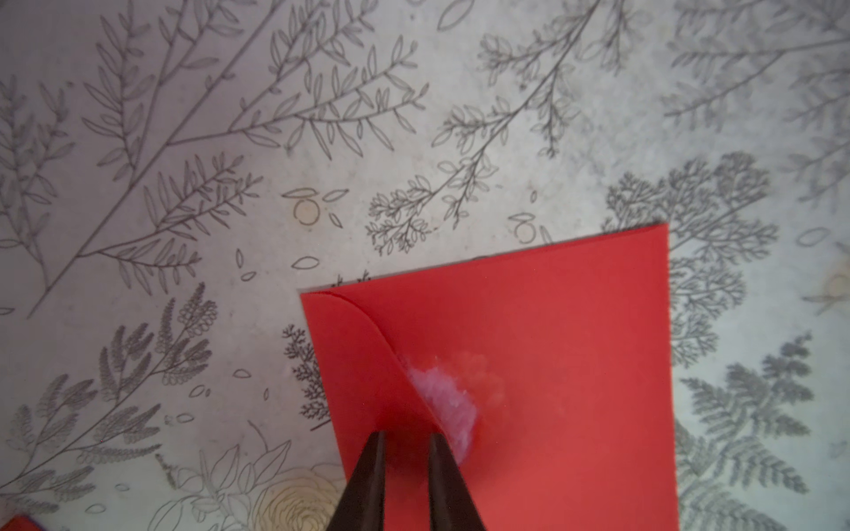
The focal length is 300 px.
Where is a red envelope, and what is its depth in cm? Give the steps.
Location: (527, 336)
Endpoints: (325, 391), (670, 378)
Size in pixels = √((670 − 325)² + (391 − 378)²) = 345 px
Real size ≈ 11.0 cm
Distance = focal length × real size / size in pixels = 300 × 11.0 / 345 = 9.6 cm
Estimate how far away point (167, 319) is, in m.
0.090
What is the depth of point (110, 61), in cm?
7.8
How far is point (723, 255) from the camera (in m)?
0.087
